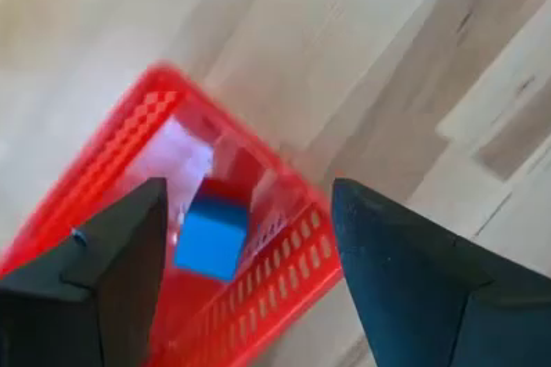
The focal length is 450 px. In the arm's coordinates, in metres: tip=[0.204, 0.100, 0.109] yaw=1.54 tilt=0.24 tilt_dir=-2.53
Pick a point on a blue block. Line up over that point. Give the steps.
Blue block: at (213, 237)
Where the gripper would land: (272, 121)
Offset right in the image ~ -0.026 m
Offset up in the image ~ -0.052 m
Image right, in the arm's axes = (cos(yaw), sin(yaw)) = (cos(1.54), sin(1.54)) = (0.031, 1.000)
Image up, in the arm's axes = (-sin(yaw), cos(yaw)) = (-1.000, 0.031)
Move = offset right * image right + offset up * image up = -0.026 * (0.031, 1.000) + (-0.052) * (-1.000, 0.031) = (0.051, -0.028) m
Target = tip + move = (0.204, 0.100) + (0.051, -0.028) = (0.255, 0.072) m
Length of the move = sqrt(0.051**2 + (-0.028)**2) = 0.058 m
Lined up before moving (within 0.02 m)? 0.058 >= 0.02, so no
